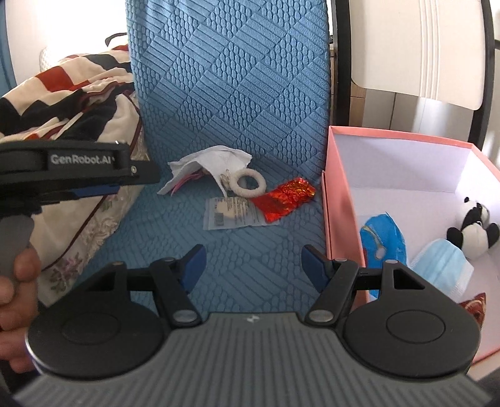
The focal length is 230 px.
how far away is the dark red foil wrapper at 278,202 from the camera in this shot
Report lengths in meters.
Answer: Roughly 0.369 meters.
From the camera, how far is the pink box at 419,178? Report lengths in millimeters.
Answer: 351 millimeters from the camera.
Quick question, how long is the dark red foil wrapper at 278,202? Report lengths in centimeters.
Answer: I'd guess 9.6 centimeters.
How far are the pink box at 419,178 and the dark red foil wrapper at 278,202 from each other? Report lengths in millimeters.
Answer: I'd say 269 millimeters.
